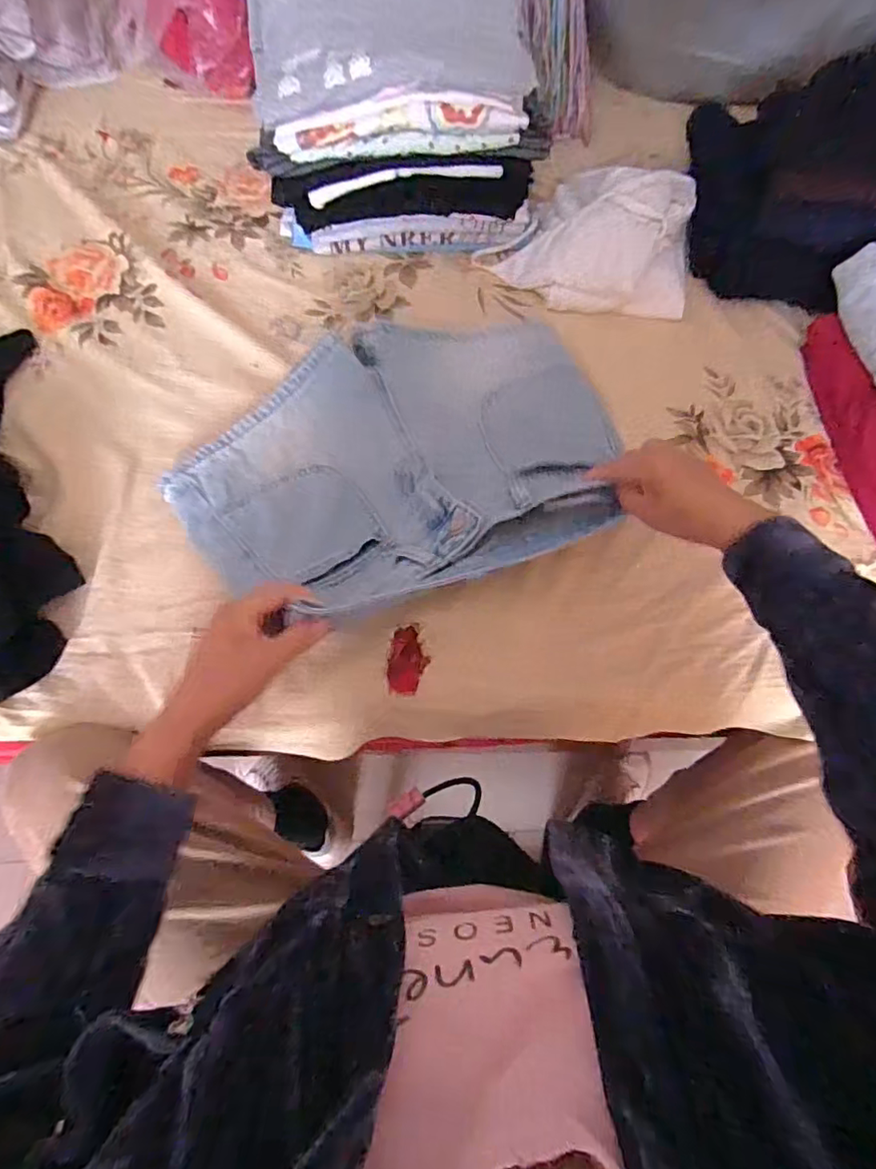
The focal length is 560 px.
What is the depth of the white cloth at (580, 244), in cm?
70.8
